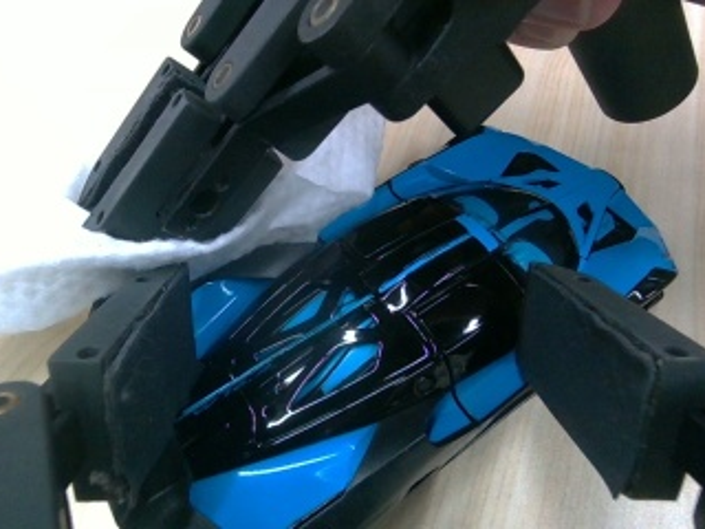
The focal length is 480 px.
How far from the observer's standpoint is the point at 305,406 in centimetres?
8.4

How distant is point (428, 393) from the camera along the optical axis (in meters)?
0.090

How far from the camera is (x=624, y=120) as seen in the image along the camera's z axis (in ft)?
0.432

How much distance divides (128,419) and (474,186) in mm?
98

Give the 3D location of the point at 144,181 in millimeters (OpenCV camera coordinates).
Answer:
(-37, -14, 81)

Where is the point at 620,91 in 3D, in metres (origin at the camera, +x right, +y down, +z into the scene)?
(0.066, -0.043, 0.125)

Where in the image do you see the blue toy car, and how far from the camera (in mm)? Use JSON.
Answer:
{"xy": [417, 331], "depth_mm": 91}

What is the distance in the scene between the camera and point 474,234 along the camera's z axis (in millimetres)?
103

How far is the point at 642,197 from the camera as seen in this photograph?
6.50 inches

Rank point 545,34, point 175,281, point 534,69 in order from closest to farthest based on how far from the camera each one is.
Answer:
point 175,281 → point 545,34 → point 534,69

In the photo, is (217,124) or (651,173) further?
(651,173)

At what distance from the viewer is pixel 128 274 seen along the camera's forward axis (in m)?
0.090

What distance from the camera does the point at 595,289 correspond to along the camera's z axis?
7.5 cm

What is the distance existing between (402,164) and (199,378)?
0.363 feet

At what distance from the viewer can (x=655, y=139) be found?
0.595 ft

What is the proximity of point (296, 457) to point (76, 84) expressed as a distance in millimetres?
180

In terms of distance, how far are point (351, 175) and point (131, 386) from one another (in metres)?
0.074

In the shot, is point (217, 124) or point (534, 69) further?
point (534, 69)
